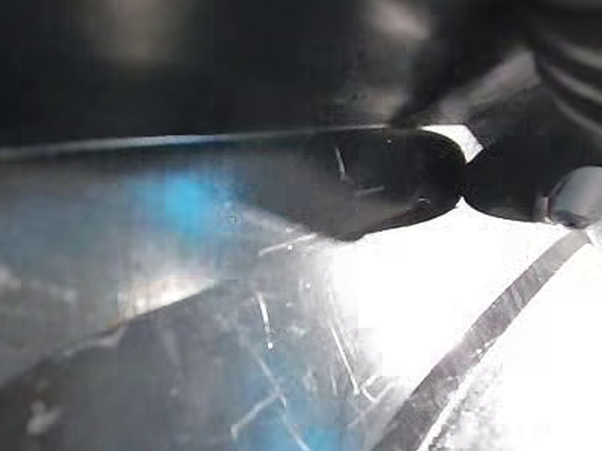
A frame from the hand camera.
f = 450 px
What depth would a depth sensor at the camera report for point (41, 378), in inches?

2.8 inches

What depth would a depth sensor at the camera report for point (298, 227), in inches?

3.6 inches

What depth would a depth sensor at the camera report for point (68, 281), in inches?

2.9 inches

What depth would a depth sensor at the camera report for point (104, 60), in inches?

2.7 inches

